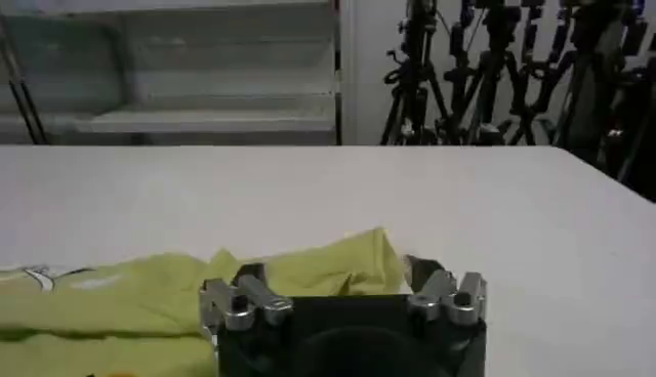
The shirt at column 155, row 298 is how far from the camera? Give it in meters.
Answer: 0.284 m
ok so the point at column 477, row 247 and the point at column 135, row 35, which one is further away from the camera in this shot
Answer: the point at column 135, row 35
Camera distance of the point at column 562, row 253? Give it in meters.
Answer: 0.327 m
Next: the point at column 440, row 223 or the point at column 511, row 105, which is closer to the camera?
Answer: the point at column 440, row 223
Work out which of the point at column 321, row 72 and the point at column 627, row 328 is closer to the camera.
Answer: the point at column 627, row 328
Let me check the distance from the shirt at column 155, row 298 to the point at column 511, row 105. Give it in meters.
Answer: 1.297 m
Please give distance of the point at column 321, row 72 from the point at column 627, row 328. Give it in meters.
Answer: 1.276 m
